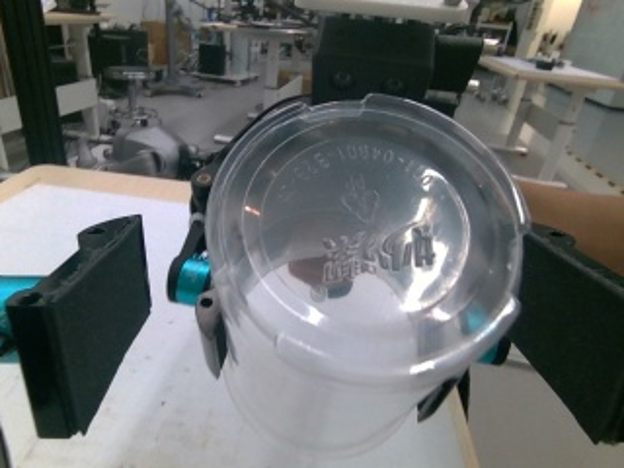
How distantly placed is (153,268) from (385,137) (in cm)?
36.9

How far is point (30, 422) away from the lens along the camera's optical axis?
0.252m

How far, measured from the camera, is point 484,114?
4.141 metres

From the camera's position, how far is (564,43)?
4.640 m

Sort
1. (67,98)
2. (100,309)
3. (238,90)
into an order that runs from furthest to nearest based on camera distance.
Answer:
(238,90) > (67,98) > (100,309)

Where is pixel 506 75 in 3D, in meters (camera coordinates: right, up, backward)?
(1.163, 0.960, -2.637)

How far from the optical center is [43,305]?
2.47 inches

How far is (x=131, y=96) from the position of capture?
9.046 feet

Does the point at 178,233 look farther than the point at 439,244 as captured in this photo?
Yes

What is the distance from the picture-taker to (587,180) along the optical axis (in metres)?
2.914

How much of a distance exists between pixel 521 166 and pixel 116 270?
3.285m

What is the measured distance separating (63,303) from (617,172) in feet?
12.291

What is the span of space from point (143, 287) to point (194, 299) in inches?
1.38

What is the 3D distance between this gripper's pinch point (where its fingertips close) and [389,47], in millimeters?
92

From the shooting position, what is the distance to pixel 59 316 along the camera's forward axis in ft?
0.213

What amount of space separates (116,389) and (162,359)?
3.9 centimetres

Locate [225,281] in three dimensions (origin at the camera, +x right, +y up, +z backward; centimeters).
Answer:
(-2.0, -1.1, -9.4)

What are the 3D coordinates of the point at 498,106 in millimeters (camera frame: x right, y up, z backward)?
(1867, 1290, -4410)

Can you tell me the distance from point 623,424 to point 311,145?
0.074 meters

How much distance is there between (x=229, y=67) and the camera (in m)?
4.711

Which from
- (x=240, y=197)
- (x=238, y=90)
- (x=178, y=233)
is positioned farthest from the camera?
(x=238, y=90)

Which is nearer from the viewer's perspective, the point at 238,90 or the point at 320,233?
the point at 320,233

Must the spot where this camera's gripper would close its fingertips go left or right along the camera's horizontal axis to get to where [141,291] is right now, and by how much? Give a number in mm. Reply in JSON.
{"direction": "left", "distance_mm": 42}

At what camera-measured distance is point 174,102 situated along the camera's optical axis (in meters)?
3.631

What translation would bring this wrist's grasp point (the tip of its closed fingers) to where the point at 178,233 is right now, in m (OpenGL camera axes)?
(-0.155, 0.009, -0.364)

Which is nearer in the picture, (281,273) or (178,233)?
(281,273)

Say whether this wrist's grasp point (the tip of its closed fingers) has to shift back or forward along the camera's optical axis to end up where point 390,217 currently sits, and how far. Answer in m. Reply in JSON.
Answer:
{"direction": "back", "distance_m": 0.019}
